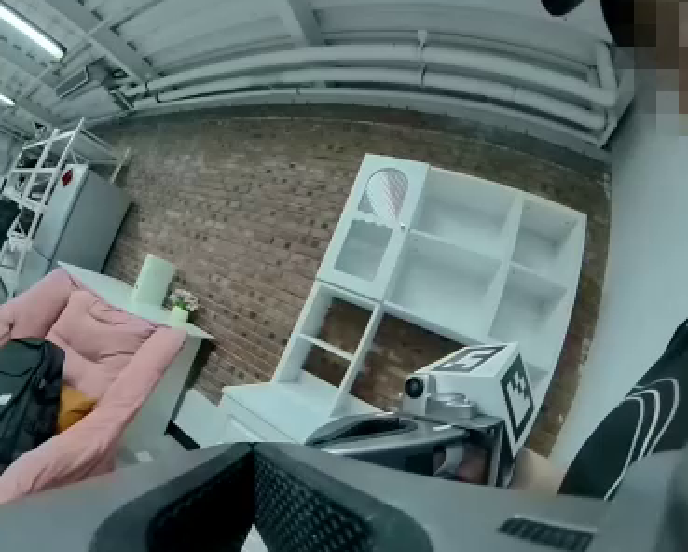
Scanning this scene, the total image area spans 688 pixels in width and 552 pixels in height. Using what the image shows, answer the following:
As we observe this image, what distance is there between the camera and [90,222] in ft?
5.667

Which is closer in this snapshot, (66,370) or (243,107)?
(66,370)

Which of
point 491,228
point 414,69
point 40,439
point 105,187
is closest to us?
point 40,439

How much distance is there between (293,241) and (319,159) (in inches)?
22.86

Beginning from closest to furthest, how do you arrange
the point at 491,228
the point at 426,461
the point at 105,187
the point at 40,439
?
the point at 426,461 → the point at 40,439 → the point at 491,228 → the point at 105,187

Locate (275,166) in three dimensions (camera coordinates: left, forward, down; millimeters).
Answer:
(441, 1844, -758)

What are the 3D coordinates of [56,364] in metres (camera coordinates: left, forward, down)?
(0.750, 0.471, 0.230)

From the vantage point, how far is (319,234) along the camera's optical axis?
5.380 feet

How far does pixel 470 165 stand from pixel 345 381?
135.0 cm

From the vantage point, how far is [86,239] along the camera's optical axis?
1.727 metres

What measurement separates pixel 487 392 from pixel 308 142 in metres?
1.943

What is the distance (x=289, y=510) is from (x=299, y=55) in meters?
2.097

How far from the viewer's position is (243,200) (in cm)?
182.9

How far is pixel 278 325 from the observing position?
1.532 metres

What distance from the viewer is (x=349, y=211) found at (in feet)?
4.178

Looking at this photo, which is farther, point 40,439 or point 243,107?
point 243,107

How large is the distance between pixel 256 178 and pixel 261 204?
0.231 m

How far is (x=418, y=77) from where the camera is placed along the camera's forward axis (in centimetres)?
146.2

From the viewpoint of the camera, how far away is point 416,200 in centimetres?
122.4

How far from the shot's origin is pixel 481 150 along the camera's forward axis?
1.595 meters

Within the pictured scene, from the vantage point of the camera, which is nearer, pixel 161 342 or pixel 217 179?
pixel 161 342

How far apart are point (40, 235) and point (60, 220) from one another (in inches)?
15.57

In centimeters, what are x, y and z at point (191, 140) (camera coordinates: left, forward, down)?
(128.9, 216.0, -126.4)
